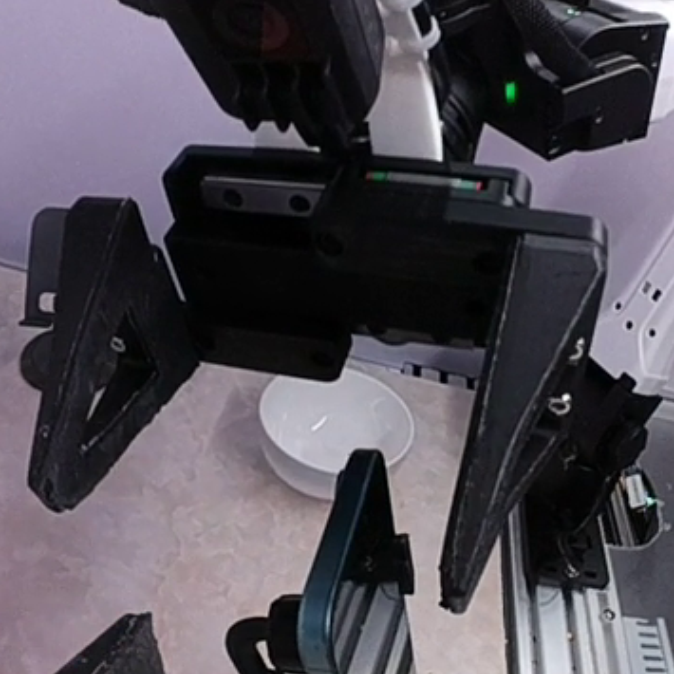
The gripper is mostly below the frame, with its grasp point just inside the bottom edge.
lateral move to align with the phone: Left 1.7 centimeters.
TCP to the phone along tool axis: 3.9 centimeters.
